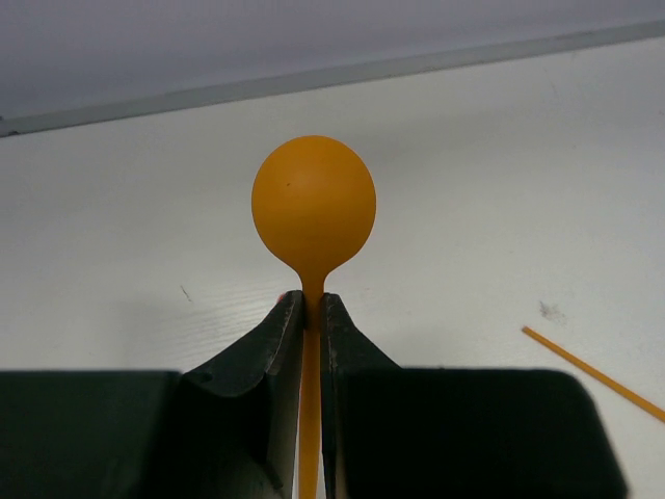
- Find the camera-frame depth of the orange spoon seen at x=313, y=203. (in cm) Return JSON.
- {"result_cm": 12.6}
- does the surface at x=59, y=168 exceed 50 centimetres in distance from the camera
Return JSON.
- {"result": false}
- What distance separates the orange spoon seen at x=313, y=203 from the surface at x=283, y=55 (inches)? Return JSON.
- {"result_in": 13.3}
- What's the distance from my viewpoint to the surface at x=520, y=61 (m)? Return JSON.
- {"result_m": 0.414}
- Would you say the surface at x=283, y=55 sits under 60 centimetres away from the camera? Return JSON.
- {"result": true}
